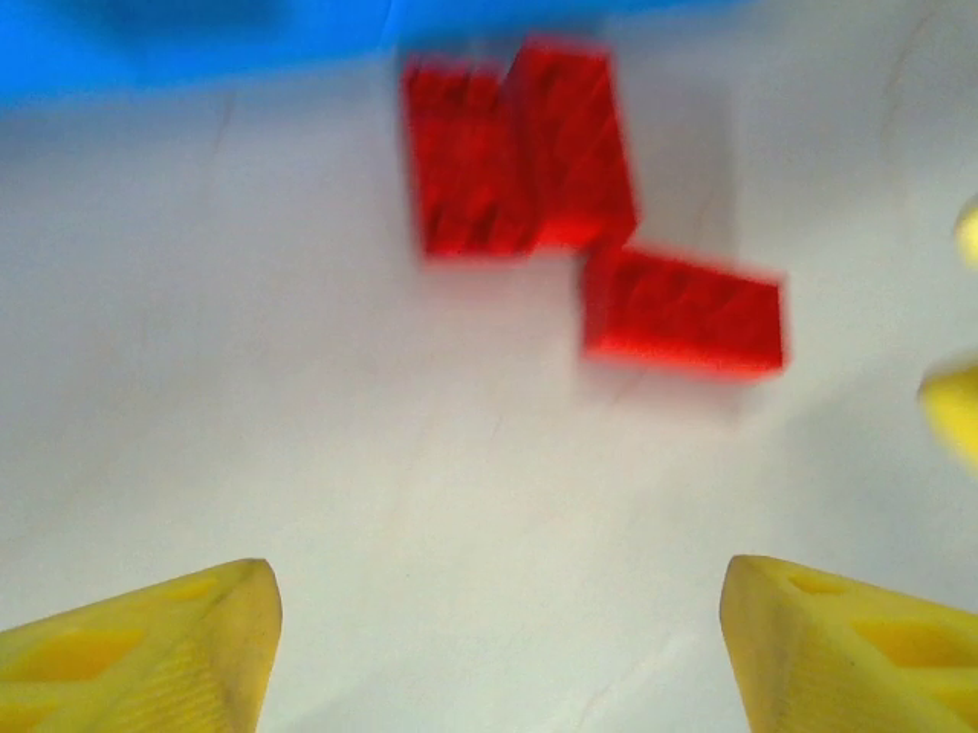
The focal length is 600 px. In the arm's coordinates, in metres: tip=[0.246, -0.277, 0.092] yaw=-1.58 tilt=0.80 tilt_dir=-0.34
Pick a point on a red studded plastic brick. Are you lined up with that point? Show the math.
Red studded plastic brick: at (657, 309)
Spot straight below the gripper: (411, 573)
Offset right in the picture ~ 0.067 m
Offset up in the picture ~ 0.075 m
Picture right, in the arm's axes = (cos(yaw), sin(yaw)) = (cos(-1.58), sin(-1.58)) = (-0.009, -1.000)
Picture up, in the arm's axes = (-sin(yaw), cos(yaw)) = (1.000, -0.009)
Move = offset right * picture right + offset up * picture up = 0.067 * (-0.009, -1.000) + 0.075 * (1.000, -0.009) = (0.074, -0.068) m
Target = tip + move = (0.246, -0.277) + (0.074, -0.068) = (0.320, -0.345) m
Distance to move = sqrt(0.074**2 + (-0.068)**2) = 0.100 m
Lined up (within 0.02 m)? 0.100 >= 0.02, so no
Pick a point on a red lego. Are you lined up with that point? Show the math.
Red lego: at (474, 205)
Spot straight below the gripper: (411, 573)
Offset right in the picture ~ 0.011 m
Offset up in the picture ~ 0.101 m
Picture right, in the arm's axes = (cos(yaw), sin(yaw)) = (cos(-1.58), sin(-1.58)) = (-0.009, -1.000)
Picture up, in the arm's axes = (-sin(yaw), cos(yaw)) = (1.000, -0.009)
Move = offset right * picture right + offset up * picture up = 0.011 * (-0.009, -1.000) + 0.101 * (1.000, -0.009) = (0.101, -0.012) m
Target = tip + move = (0.246, -0.277) + (0.101, -0.012) = (0.347, -0.289) m
Distance to move = sqrt(0.101**2 + (-0.012)**2) = 0.102 m
Lined up (within 0.02 m)? 0.102 >= 0.02, so no
